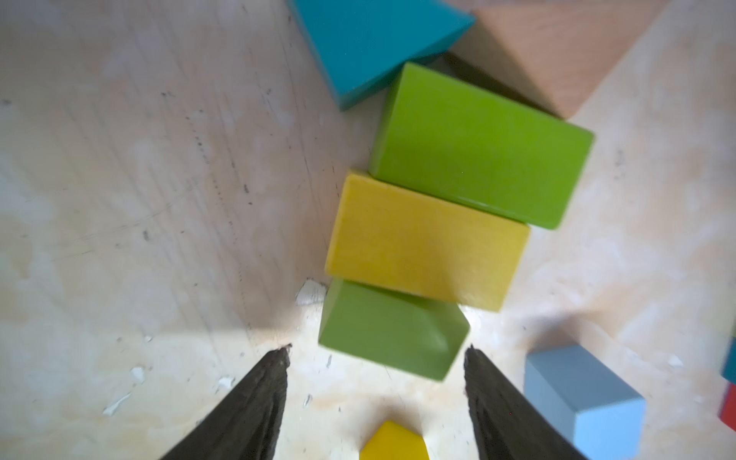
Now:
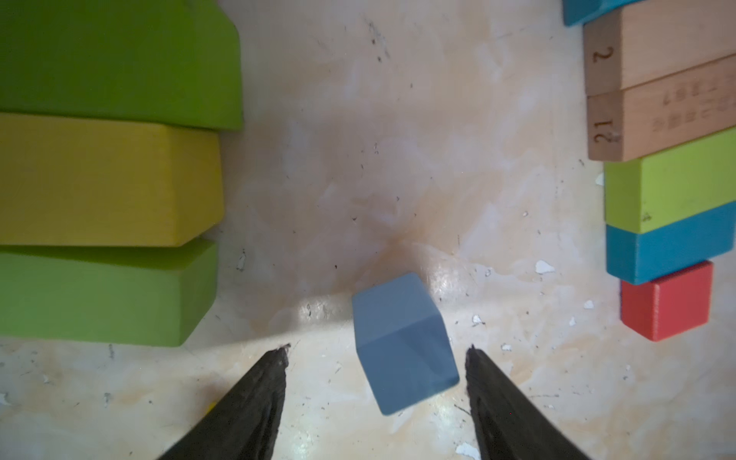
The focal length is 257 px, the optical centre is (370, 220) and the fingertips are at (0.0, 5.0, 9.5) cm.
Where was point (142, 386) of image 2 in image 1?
[339, 395]
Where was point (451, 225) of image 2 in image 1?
[620, 313]
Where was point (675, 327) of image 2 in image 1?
out of view
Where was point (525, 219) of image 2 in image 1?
[675, 320]
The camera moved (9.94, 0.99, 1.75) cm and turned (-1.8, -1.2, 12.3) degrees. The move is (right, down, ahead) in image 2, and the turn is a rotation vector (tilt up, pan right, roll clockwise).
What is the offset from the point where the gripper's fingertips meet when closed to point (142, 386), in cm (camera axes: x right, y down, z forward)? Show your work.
Same point in image 1: (339, 395)
Lens distortion: small
Corrected for the turn = (339, 395) rotated by (1.8, 1.2, -12.3) degrees = (381, 385)
Parallax in x = 381 − 142 = 239 px
Pixels from centre = 381 − 370 = 11 px
Depth = (focal length × move right − pixels from centre × move ahead) / parallax = (257 × 9.94 − 11 × 1.75) / 239 = (2554.58 − 19.25) / 239 = 2535.33 / 239 = 10.6 cm
Right of the camera ≈ -9.4 cm
Down from the camera ≈ 6.4 cm
Offset = (right, down, depth) − fingertips = (-9.4, 6.4, 10.6) − (0.0, 5.0, 9.5) = (-9.4, 1.4, 1.1) cm
If I closed now, would that point be between the fingertips? no
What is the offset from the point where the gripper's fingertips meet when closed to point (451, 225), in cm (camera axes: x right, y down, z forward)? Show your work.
Same point in image 1: (620, 313)
Lens distortion: small
Corrected for the turn = (620, 313) rotated by (1.8, 1.2, -12.3) degrees = (642, 249)
Parallax in x = 642 − 451 = 191 px
Pixels from centre = 642 − 370 = 272 px
Depth = (focal length × move right − pixels from centre × move ahead) / parallax = (257 × 9.94 − 272 × 1.75) / 191 = (2554.58 − 476) / 191 = 2078.58 / 191 = 10.9 cm
Right of the camera = (x − centre x) × depth / focal length = (451 − 370) × 10.9 / 257 = 3.4 cm
Down from the camera = (y − centre y) × depth / focal length = (225 − 220) × 10.9 / 257 = 0.2 cm
Offset = (right, down, depth) − fingertips = (3.4, 0.2, 10.9) − (0.0, 5.0, 9.5) = (3.4, -4.8, 1.4) cm
If I closed now, would that point be between the fingertips? no
